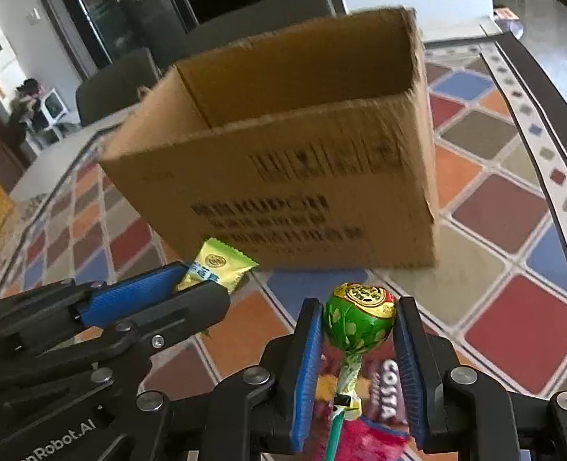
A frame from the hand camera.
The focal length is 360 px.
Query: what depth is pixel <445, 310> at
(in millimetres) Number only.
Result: 226
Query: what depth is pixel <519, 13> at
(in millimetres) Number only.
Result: 2011
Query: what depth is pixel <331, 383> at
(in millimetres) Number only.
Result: 217
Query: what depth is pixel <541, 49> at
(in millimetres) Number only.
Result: 1592
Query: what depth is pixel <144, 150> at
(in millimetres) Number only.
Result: 217
